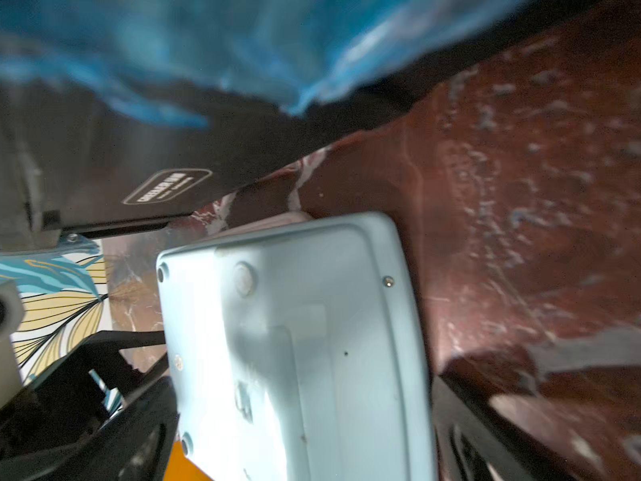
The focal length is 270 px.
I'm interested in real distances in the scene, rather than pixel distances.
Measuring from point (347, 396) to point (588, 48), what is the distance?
11.0 centimetres

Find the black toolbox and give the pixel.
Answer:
(91, 142)

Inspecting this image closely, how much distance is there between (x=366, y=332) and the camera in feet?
0.308

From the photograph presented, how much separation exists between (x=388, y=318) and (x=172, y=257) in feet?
0.370

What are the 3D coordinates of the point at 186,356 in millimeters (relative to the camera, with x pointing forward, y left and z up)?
(139, 71, -57)

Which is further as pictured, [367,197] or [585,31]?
[367,197]

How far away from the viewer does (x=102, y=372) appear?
0.215m

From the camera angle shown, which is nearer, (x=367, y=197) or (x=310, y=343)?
(x=310, y=343)

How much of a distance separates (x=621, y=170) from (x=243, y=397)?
0.128m

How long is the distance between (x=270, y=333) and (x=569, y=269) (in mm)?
87

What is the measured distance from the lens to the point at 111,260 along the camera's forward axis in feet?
1.693

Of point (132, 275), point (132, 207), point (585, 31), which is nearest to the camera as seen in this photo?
point (585, 31)

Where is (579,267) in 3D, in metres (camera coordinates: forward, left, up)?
(0.074, -0.067, -0.006)

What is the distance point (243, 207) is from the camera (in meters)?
0.175

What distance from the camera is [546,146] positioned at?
7.6 centimetres

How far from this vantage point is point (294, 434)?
90mm

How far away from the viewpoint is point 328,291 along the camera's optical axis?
0.093m

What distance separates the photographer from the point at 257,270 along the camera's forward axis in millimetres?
93
